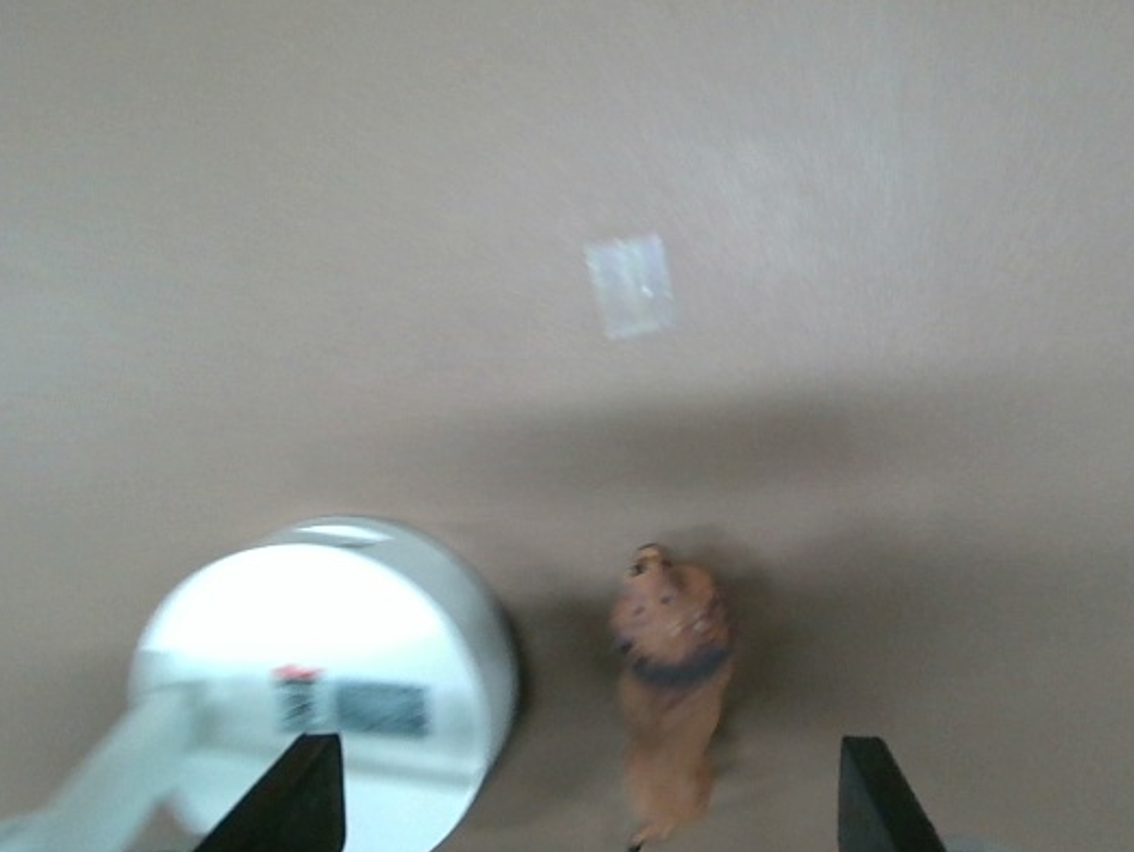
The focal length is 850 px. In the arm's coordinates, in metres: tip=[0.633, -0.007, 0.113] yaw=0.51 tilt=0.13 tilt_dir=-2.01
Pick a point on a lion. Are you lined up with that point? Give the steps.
Lion: at (676, 696)
Spot straight below the gripper: (629, 648)
Error right in the image: about 0.011 m
Error up in the image: about -0.017 m
Image right, in the arm's axes = (cos(yaw), sin(yaw)) = (cos(0.51), sin(0.51)) = (0.873, 0.488)
Image up, in the arm's axes = (-sin(yaw), cos(yaw)) = (-0.488, 0.873)
Move = error right * image right + error up * image up = 0.011 * (0.873, 0.488) + (-0.017) * (-0.488, 0.873) = (0.018, -0.009) m
New position = tip + move = (0.633, -0.007) + (0.018, -0.009) = (0.651, -0.016) m
Distance to move = sqrt(0.018^2 + (-0.009)^2) = 0.02012 m
Lined up (within 0.02 m)? 0.02012 >= 0.02, so no
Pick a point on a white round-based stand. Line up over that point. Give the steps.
White round-based stand: at (326, 692)
Spot straight below the gripper: (629, 648)
Error right in the image: about -0.106 m
Error up in the image: about -0.037 m
Image right, in the arm's axes = (cos(yaw), sin(yaw)) = (cos(0.51), sin(0.51)) = (0.873, 0.488)
Image up, in the arm's axes = (-sin(yaw), cos(yaw)) = (-0.488, 0.873)
Move = error right * image right + error up * image up = -0.106 * (0.873, 0.488) + (-0.037) * (-0.488, 0.873) = (-0.074, -0.084) m
New position = tip + move = (0.633, -0.007) + (-0.074, -0.084) = (0.559, -0.091) m
Distance to move = sqrt((-0.074)^2 + (-0.084)^2) = 0.112 m
Lined up before the move (within 0.02 m)? 0.112 >= 0.02, so no
